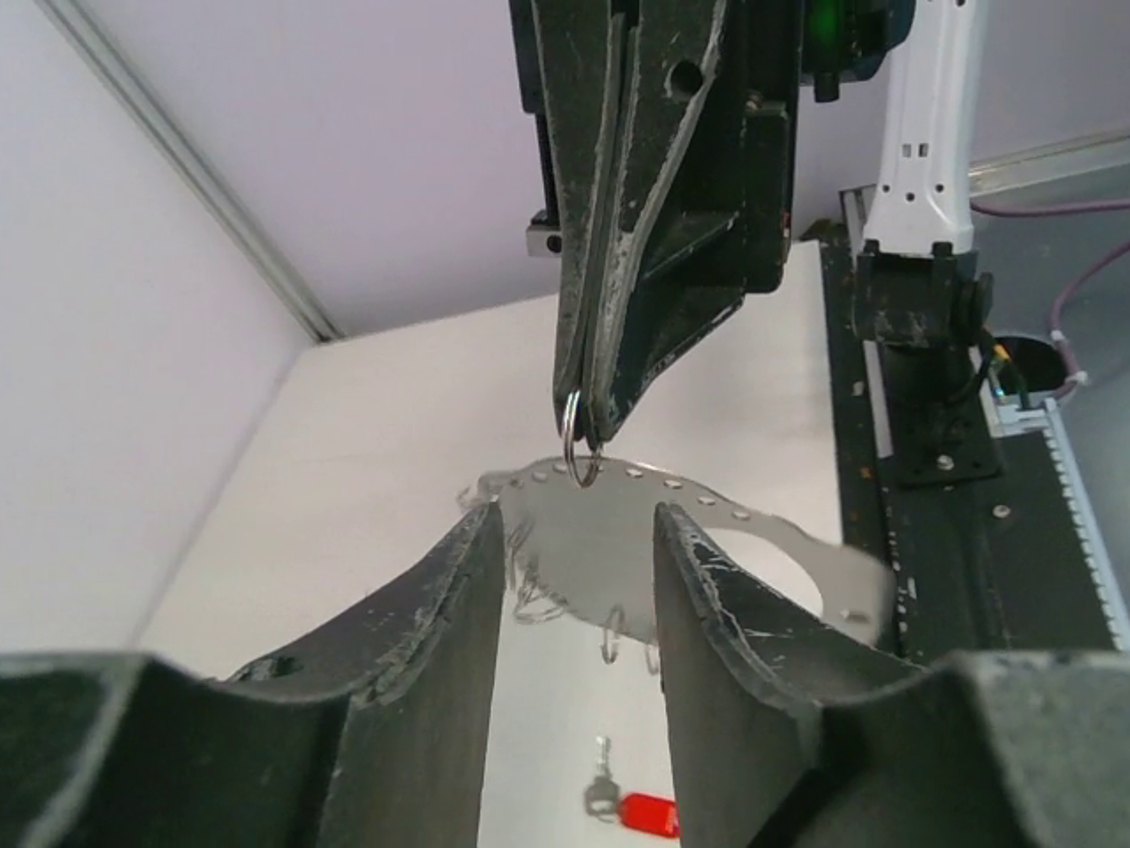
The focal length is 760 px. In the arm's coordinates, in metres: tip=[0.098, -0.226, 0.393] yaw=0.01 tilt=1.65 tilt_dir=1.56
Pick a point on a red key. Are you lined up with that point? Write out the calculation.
Red key: pixel (645, 813)
Going straight down, the gripper lands: below the picture
Offset right in the picture ~ -0.104 m
Offset up in the picture ~ 0.069 m
Picture right, in the arm's axes = (cos(yaw), sin(yaw)) = (cos(0.01), sin(0.01)) = (1.000, 0.010)
Picture up, in the arm's axes = (-sin(yaw), cos(yaw)) = (-0.010, 1.000)
Move = offset right * picture right + offset up * picture up = -0.104 * (1.000, 0.010) + 0.069 * (-0.010, 1.000) = (-0.105, 0.068) m
Goal = tip + move = (0.098, -0.226) + (-0.105, 0.068) = (-0.007, -0.158) m
Distance to move = sqrt((-0.105)**2 + 0.068**2) = 0.125 m
Lined up (within 0.02 m)? 0.125 >= 0.02, so no
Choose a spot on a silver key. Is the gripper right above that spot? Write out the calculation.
Silver key: pixel (604, 794)
Going straight down, the gripper lands: below the picture
Offset right in the picture ~ -0.132 m
Offset up in the picture ~ 0.084 m
Picture right, in the arm's axes = (cos(yaw), sin(yaw)) = (cos(0.01), sin(0.01)) = (1.000, 0.010)
Picture up, in the arm's axes = (-sin(yaw), cos(yaw)) = (-0.010, 1.000)
Move = offset right * picture right + offset up * picture up = -0.132 * (1.000, 0.010) + 0.084 * (-0.010, 1.000) = (-0.133, 0.083) m
Goal = tip + move = (0.098, -0.226) + (-0.133, 0.083) = (-0.035, -0.143) m
Distance to move = sqrt((-0.133)**2 + 0.083**2) = 0.157 m
Lined up (within 0.02 m)? 0.157 >= 0.02, so no
